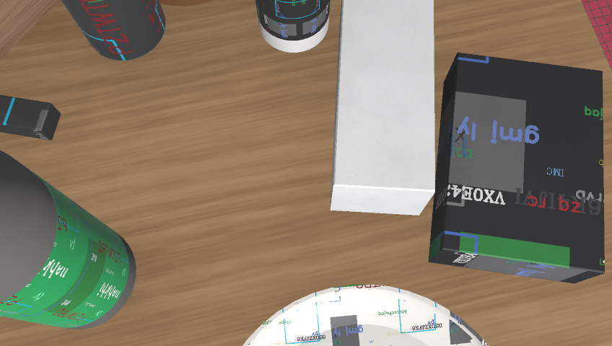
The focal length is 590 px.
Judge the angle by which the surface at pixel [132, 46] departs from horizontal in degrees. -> 90
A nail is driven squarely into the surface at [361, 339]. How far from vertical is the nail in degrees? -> 0
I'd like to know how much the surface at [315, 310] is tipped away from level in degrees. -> 31
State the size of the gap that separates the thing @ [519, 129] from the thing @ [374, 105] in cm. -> 0.8
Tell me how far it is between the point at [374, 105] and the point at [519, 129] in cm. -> 8.4
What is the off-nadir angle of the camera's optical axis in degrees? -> 19
